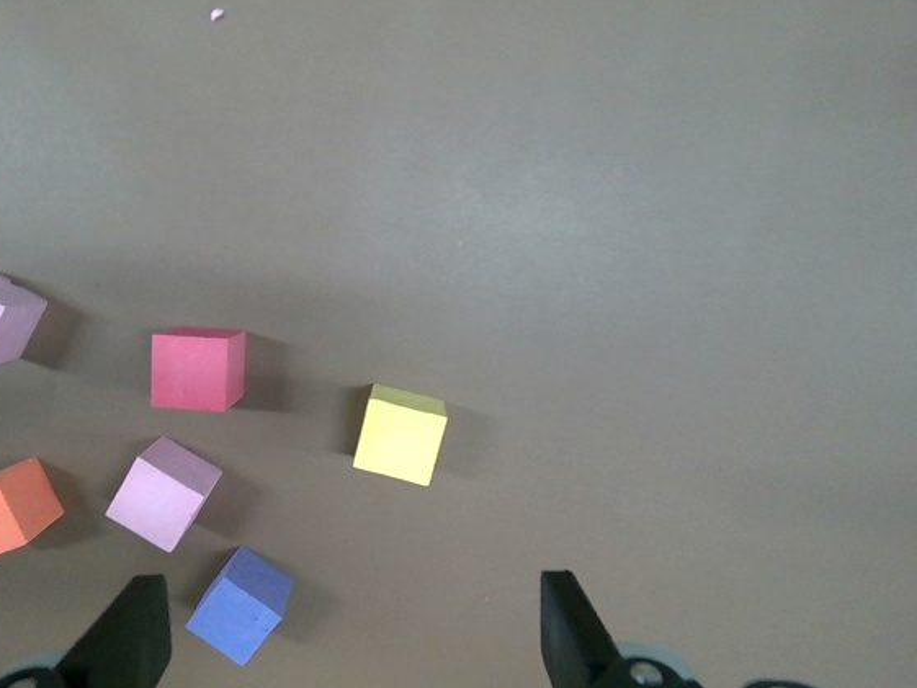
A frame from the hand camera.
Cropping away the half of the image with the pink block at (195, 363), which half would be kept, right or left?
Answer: right
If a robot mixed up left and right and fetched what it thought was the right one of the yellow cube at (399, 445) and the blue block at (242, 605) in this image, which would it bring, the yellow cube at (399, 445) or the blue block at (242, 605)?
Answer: the blue block
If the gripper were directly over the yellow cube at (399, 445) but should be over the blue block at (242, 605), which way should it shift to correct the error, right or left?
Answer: left
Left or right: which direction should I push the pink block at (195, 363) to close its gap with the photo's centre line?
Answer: right
